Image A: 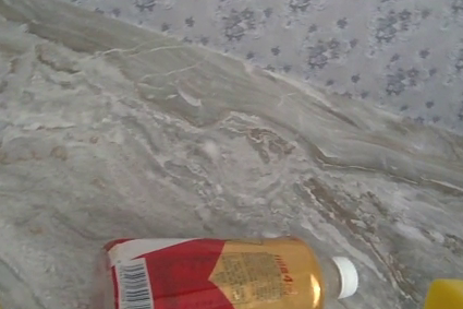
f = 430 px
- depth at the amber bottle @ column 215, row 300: 241 mm
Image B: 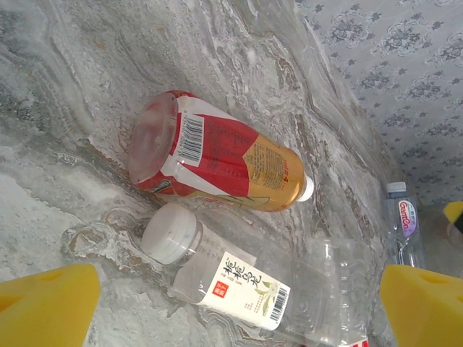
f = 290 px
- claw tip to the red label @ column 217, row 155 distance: 105 mm
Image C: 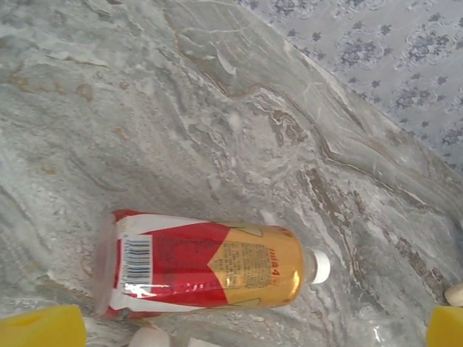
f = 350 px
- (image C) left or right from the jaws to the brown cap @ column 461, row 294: Right
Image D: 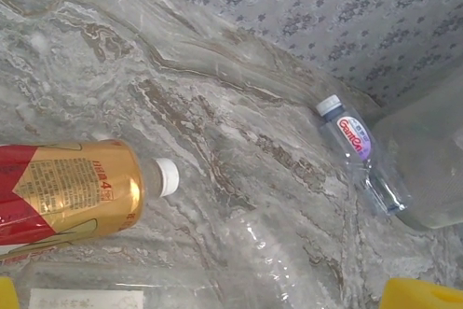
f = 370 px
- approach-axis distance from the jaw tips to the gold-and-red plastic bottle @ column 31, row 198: 95 mm
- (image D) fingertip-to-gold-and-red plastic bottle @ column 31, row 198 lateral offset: Left by 88 mm
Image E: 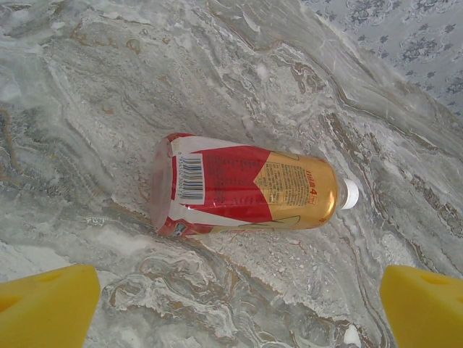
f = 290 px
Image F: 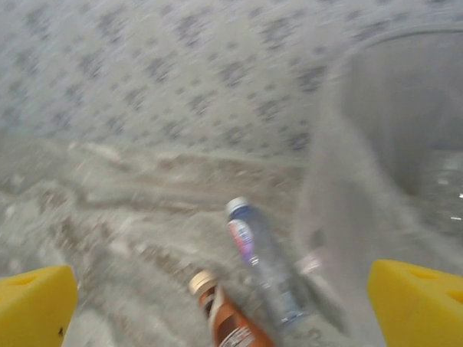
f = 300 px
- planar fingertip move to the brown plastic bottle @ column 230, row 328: Right by 12 mm and down by 236 mm
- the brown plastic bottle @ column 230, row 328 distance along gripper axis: 153 mm
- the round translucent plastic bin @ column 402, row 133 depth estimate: 343 mm
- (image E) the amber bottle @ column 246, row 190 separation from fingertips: 99 mm
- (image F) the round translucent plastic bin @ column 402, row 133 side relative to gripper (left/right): Right
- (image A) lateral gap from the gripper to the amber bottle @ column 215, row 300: Right by 4 mm
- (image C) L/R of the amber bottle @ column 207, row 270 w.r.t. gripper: Left
